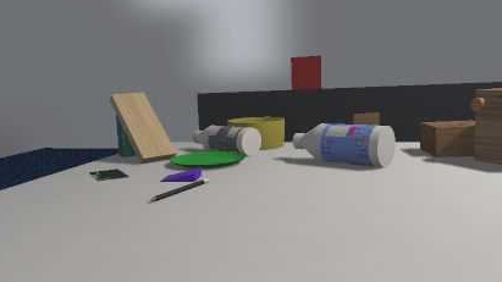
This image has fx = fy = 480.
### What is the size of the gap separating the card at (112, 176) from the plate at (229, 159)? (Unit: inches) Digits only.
3.4

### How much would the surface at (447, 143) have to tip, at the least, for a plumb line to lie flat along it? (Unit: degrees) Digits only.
0

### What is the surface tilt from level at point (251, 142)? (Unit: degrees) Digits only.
90

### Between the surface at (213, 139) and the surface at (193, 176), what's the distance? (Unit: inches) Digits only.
10.4

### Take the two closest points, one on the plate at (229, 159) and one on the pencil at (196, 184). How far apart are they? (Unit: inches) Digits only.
3.6

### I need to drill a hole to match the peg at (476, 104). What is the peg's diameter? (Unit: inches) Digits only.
0.8

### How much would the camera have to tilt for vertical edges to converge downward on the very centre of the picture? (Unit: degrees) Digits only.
82

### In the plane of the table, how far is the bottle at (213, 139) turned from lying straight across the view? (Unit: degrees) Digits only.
44

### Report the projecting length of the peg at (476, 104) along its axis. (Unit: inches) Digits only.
0.6

